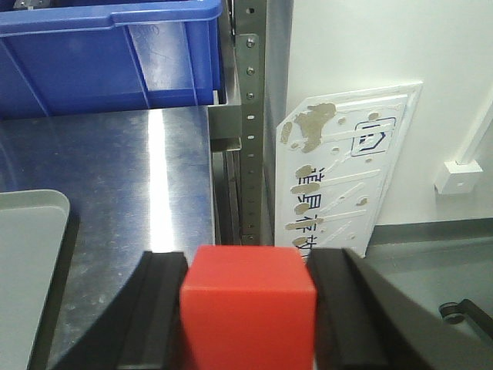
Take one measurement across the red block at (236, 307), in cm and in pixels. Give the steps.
Actual span: about 3.2 cm
Endpoints: (180, 307), (316, 307)
Apparent span = 316 - 180 = 136 px
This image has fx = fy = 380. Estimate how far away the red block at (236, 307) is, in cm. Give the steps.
Distance = focal length * actual span / apparent span = 380 * 3.2 / 136 = 8.9 cm
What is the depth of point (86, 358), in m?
0.070
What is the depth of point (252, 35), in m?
0.594
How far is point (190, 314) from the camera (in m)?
0.090
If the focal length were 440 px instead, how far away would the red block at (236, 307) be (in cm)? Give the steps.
Distance = focal length * actual span / apparent span = 440 * 3.2 / 136 = 10.4 cm
